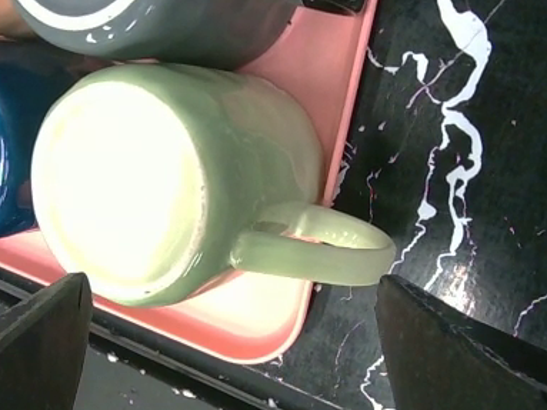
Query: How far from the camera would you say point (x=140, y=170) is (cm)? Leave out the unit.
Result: 17.2
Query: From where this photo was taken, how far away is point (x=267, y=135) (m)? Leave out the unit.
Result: 0.197
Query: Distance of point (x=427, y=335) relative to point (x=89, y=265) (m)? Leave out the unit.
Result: 0.120
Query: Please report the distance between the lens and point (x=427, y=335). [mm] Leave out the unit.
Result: 111
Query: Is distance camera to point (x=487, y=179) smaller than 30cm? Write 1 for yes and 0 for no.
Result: 1
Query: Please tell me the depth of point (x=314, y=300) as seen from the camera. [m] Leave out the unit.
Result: 0.258
